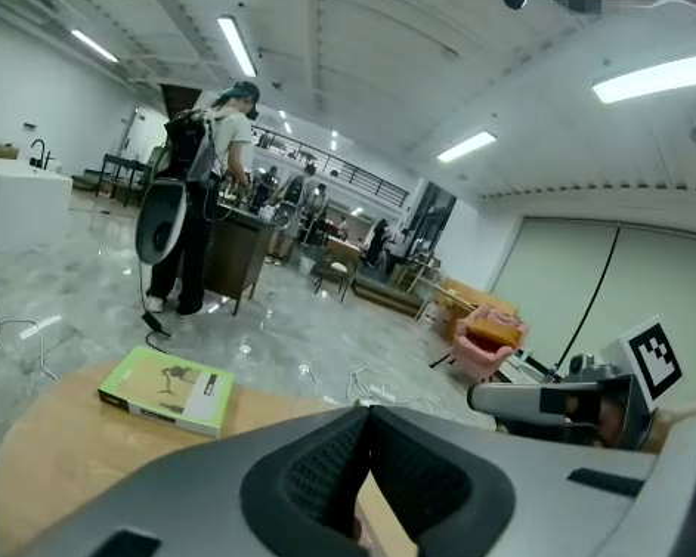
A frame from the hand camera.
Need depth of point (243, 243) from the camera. roughly 159.0 cm
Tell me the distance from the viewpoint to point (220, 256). roughly 158.4 cm
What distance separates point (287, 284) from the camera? roughly 310.5 cm
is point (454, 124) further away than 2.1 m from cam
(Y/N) Y
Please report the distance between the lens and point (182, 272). roughly 134.5 cm
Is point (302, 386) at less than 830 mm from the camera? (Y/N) N
